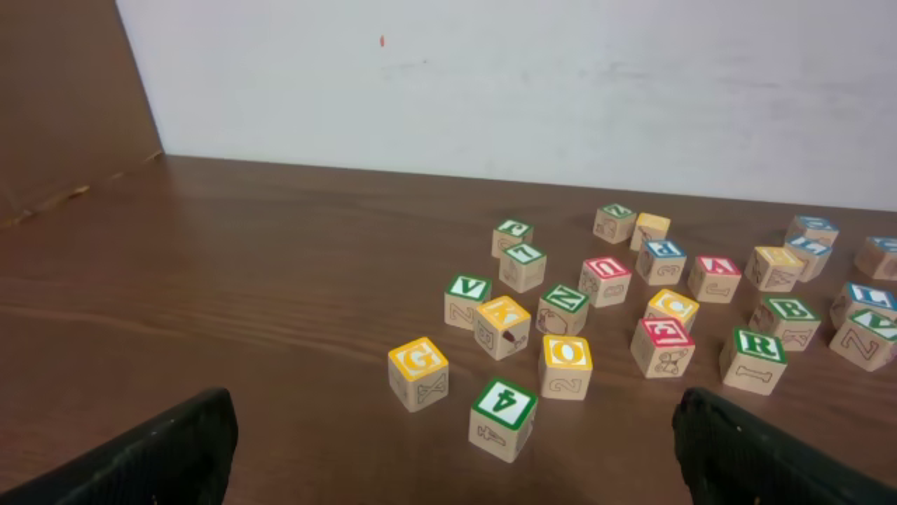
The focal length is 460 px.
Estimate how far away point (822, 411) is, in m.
0.298
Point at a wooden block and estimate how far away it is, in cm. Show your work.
Position in the image: (418, 364)
Edges: (404, 345), (433, 402)
Apparent span = √((433 − 404)² + (402 − 345)²) = 64 px
Actual span ≈ 4.0 cm
Distance = focal length × actual span / apparent span = 460 × 4.0 / 64 = 28.8 cm
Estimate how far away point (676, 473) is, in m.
0.260
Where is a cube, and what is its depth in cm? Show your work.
Position in the image: (751, 358)
Edges: (745, 388), (760, 334)
Apparent span = √((760 − 745)² + (388 − 334)²) = 56 px
Actual span ≈ 3.9 cm
Distance = focal length × actual span / apparent span = 460 × 3.9 / 56 = 32.0 cm
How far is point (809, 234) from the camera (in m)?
0.454
